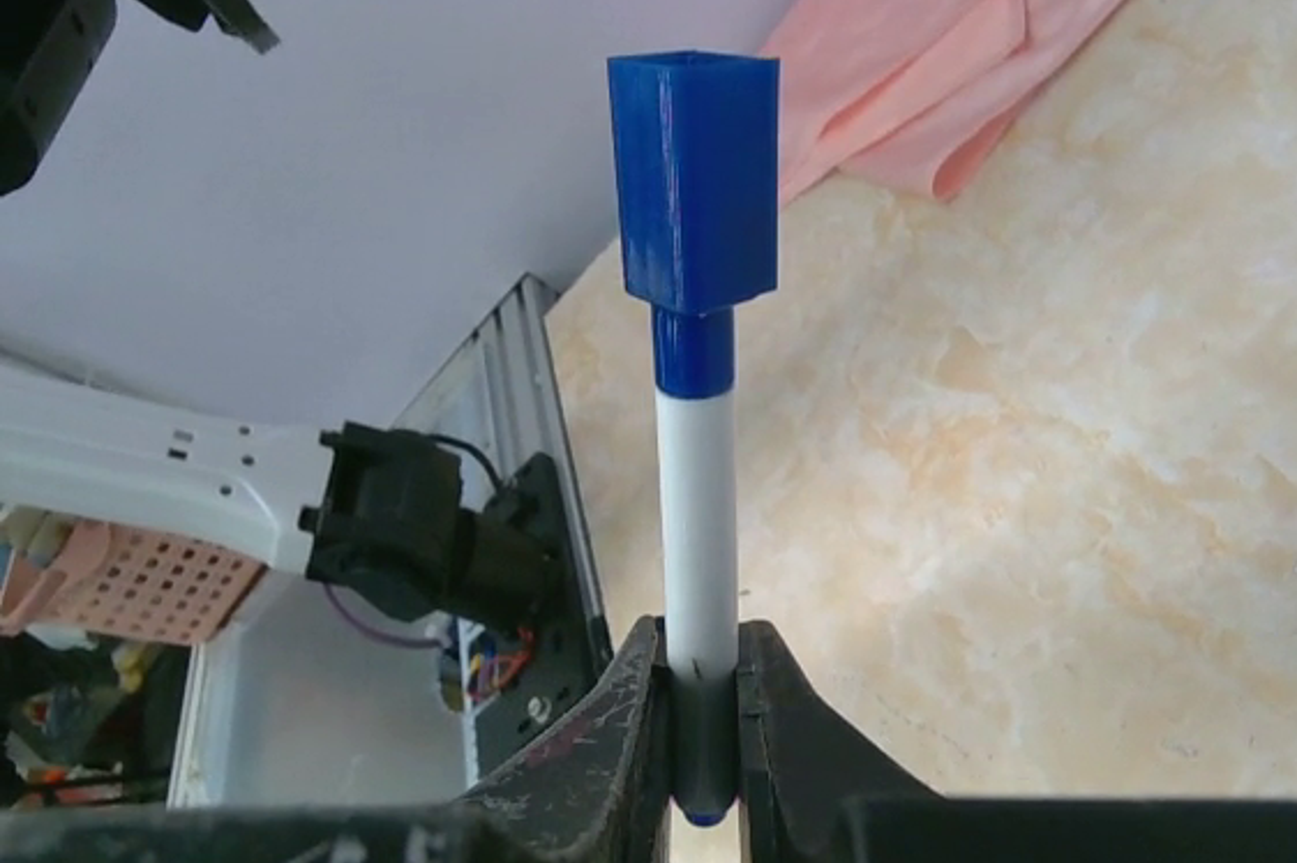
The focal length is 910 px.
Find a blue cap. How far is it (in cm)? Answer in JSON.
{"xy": [695, 116], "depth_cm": 8.2}
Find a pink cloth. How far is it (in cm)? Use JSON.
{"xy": [915, 51], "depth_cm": 50.8}
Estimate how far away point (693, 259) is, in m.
0.09
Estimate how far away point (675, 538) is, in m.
0.11
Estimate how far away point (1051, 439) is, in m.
0.36
